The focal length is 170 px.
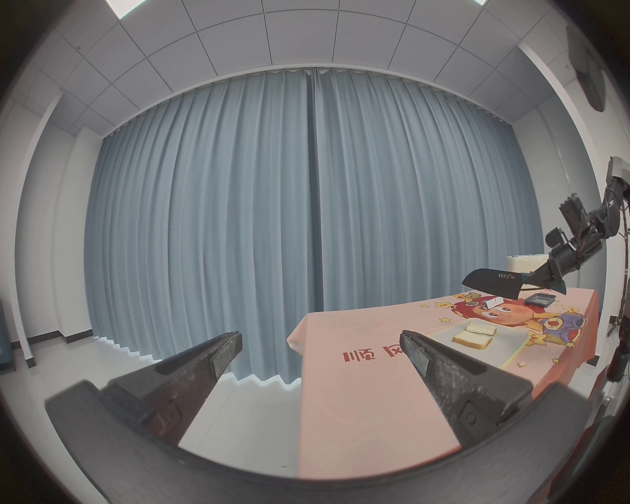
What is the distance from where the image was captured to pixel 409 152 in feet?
3.814

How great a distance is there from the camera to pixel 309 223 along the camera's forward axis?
1.116 metres

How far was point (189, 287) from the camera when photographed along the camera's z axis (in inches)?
42.94

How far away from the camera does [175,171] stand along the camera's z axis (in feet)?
3.650

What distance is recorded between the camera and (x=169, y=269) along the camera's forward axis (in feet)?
3.563

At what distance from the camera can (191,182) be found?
112.0cm

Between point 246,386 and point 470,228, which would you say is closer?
point 246,386

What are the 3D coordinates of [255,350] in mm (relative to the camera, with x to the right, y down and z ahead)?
(-423, 736, 1108)

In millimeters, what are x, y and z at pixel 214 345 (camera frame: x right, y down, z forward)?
(-52, 50, 75)

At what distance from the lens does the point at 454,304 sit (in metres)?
0.527

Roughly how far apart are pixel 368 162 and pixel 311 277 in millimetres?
932

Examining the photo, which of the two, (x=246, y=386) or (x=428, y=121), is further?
(x=428, y=121)

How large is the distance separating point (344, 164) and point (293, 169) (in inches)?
14.43

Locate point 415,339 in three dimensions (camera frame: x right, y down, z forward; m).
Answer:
(0.057, 0.050, 0.079)

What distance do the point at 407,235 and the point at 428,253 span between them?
0.710 ft

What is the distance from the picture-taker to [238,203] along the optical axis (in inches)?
44.80

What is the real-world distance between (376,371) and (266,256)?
3.217ft

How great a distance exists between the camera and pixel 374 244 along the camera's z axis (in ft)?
3.754

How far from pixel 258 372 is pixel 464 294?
1.419 m

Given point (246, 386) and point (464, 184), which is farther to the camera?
point (464, 184)

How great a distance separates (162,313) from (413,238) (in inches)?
80.75
